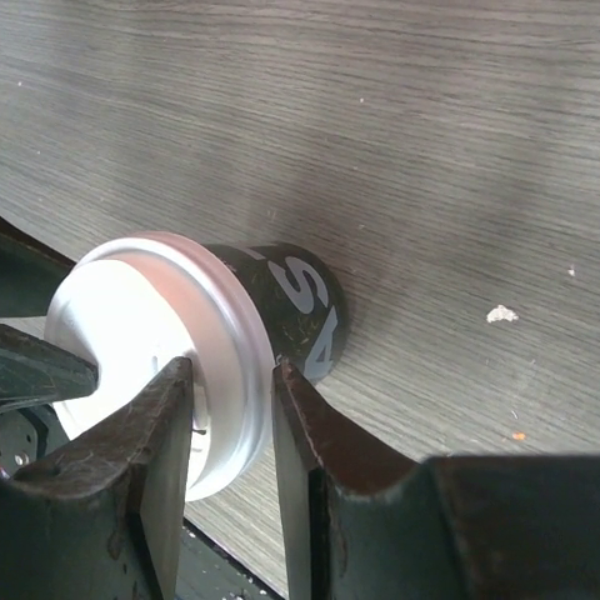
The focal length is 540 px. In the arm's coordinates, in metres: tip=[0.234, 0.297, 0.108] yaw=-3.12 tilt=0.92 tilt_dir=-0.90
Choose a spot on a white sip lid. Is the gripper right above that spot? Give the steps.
White sip lid: at (150, 305)
Spot straight below the gripper: (231, 372)
Offset right in the picture ≈ -0.021 m
Offset up in the picture ≈ 0.017 m
Picture right, in the arm's axes = (cos(yaw), sin(yaw)) = (cos(-3.12), sin(-3.12)) = (-1.000, -0.022)
Picture up, in the arm's axes = (-sin(yaw), cos(yaw)) = (0.022, -1.000)
Move = offset right * picture right + offset up * picture up = -0.021 * (-1.000, -0.022) + 0.017 * (0.022, -1.000) = (0.021, -0.017) m
Target = tip + move = (0.234, 0.297) + (0.021, -0.017) = (0.255, 0.280) m
Length of the move = sqrt(0.021^2 + (-0.017)^2) = 0.027 m
Lined up (within 0.02 m)? 0.027 >= 0.02, so no
